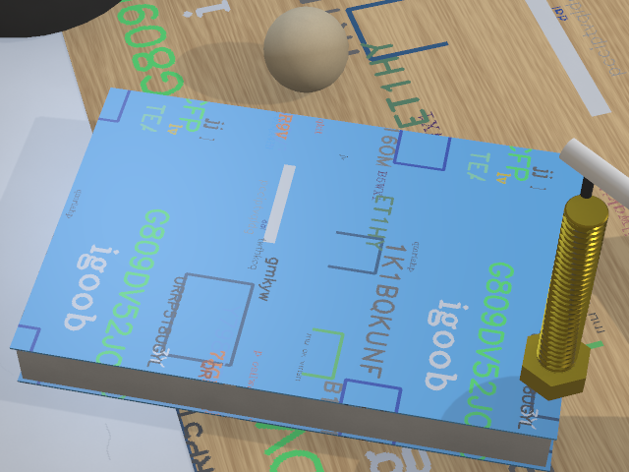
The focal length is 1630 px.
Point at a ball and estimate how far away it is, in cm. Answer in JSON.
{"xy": [306, 49], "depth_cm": 79.5}
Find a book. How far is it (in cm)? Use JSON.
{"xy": [304, 276], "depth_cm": 71.9}
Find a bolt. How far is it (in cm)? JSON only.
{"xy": [567, 304], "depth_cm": 44.7}
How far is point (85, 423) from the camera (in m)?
0.701
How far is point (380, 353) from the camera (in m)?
0.693
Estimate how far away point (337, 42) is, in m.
0.802
